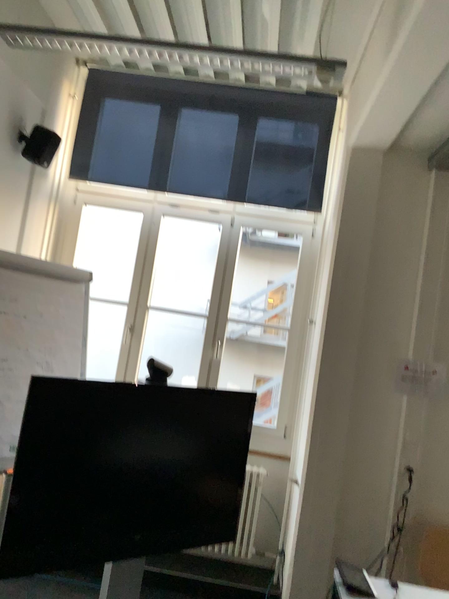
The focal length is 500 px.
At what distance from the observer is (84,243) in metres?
4.61

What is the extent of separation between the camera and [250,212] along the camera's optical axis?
3.64 m

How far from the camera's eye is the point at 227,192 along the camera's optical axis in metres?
3.56

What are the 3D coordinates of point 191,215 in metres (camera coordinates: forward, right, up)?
(3.78, -0.24, 0.59)

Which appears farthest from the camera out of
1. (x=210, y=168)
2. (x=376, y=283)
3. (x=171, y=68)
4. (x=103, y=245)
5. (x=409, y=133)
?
(x=103, y=245)

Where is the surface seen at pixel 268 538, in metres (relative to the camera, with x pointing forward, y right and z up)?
(3.54, 0.32, -1.74)

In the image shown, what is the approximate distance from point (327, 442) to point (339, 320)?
29.6 inches

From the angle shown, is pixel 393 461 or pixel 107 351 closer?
pixel 393 461

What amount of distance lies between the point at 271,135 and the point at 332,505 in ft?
8.54

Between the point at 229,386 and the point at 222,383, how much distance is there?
56 millimetres

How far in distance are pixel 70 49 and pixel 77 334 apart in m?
1.49

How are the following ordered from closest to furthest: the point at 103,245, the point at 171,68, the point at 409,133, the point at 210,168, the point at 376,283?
the point at 171,68, the point at 409,133, the point at 376,283, the point at 210,168, the point at 103,245

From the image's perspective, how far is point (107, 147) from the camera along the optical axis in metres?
3.90

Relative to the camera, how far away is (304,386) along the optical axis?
3.43 metres

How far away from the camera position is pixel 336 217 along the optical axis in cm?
329

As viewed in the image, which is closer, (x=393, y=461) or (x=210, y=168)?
(x=393, y=461)

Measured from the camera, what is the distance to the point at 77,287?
285cm

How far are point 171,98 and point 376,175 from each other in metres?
1.72

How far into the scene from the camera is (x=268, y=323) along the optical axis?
12.2ft

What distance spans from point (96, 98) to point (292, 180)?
5.65 ft

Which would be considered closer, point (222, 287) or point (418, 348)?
point (418, 348)

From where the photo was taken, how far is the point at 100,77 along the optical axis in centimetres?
384

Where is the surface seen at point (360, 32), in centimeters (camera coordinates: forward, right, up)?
(278, 76, 146)
